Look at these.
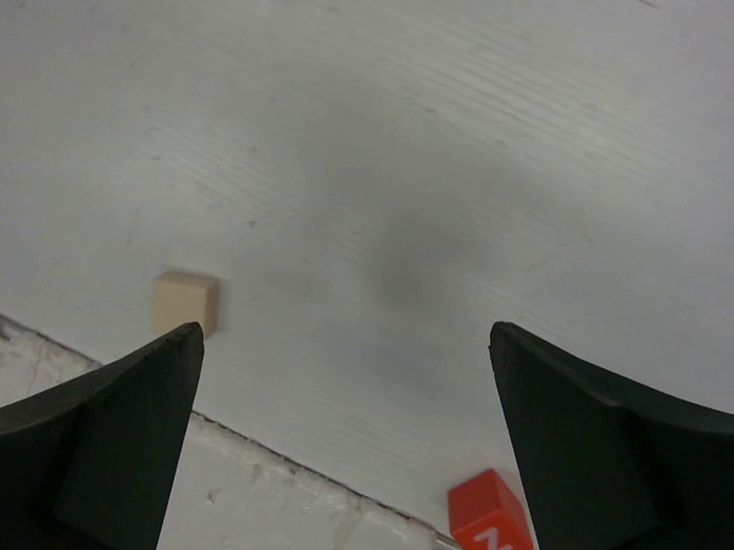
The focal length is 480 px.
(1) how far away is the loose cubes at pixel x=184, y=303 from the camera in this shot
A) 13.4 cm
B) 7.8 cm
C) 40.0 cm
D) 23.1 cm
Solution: D
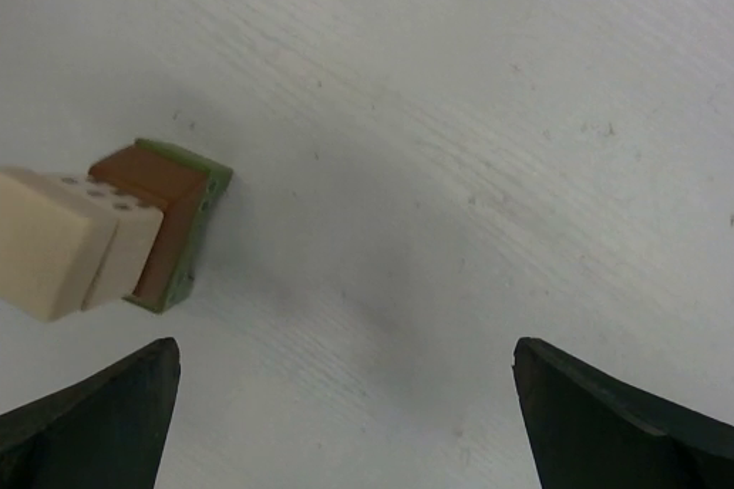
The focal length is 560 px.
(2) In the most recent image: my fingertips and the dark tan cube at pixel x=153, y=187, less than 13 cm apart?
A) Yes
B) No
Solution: A
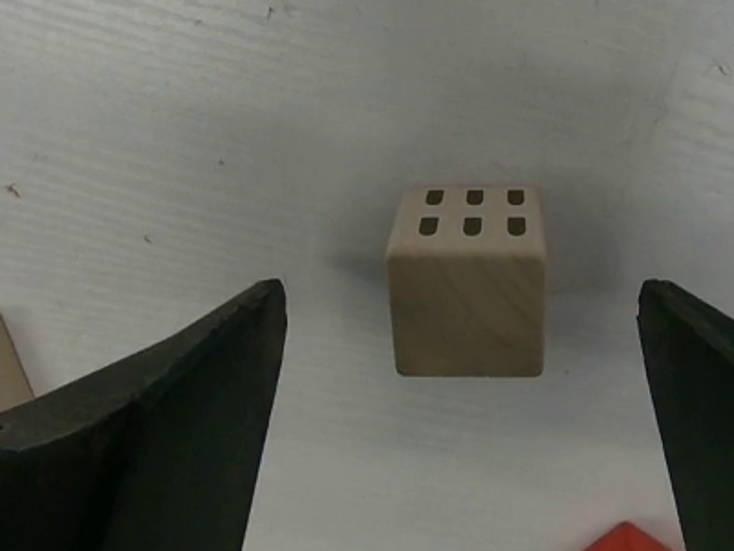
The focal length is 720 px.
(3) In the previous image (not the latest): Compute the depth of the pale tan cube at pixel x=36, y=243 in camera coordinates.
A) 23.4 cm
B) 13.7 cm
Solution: B
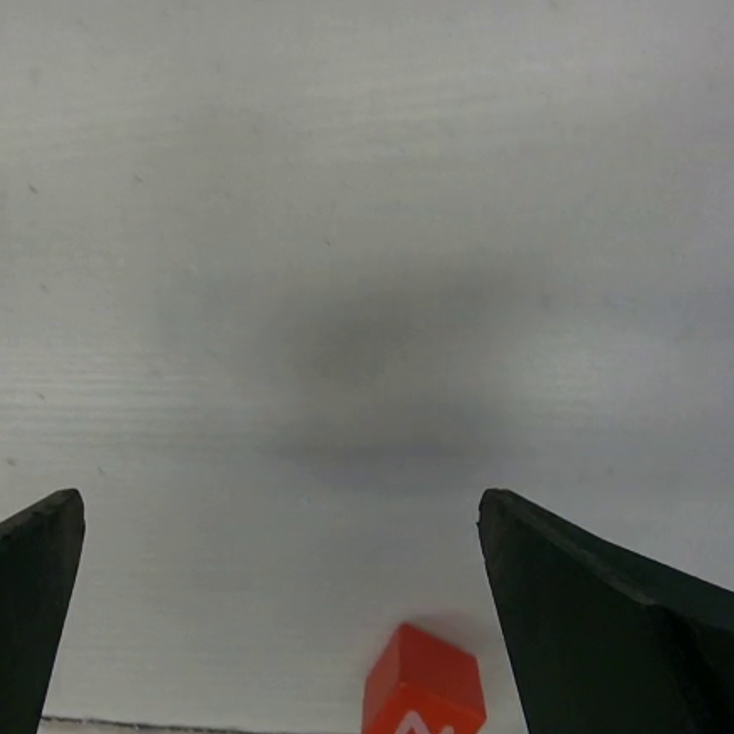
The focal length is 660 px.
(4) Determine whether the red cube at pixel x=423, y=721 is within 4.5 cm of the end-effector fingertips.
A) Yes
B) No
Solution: B
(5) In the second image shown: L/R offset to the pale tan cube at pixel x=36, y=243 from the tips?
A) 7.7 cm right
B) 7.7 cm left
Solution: B
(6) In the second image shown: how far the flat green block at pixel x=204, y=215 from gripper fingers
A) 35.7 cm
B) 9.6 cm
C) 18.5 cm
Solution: B
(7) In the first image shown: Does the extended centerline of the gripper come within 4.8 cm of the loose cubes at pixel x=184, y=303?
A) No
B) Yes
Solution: A
